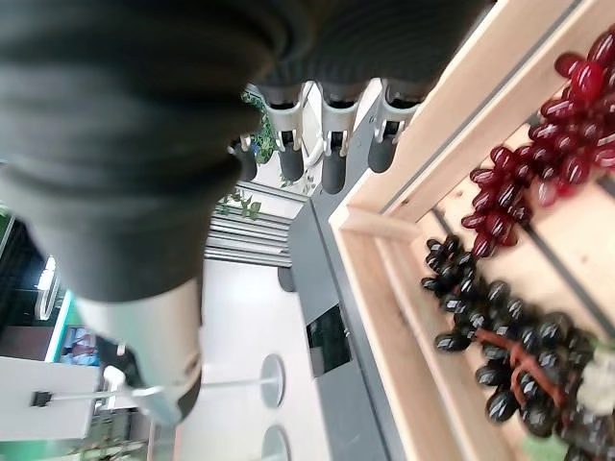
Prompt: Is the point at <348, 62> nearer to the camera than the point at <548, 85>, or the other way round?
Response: The point at <348, 62>.

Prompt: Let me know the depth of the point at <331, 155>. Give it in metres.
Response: 0.165 m.

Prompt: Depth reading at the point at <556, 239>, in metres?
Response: 0.259 m.

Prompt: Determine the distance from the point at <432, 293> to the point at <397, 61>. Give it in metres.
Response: 0.318 m.

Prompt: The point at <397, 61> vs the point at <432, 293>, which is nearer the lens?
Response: The point at <397, 61>.

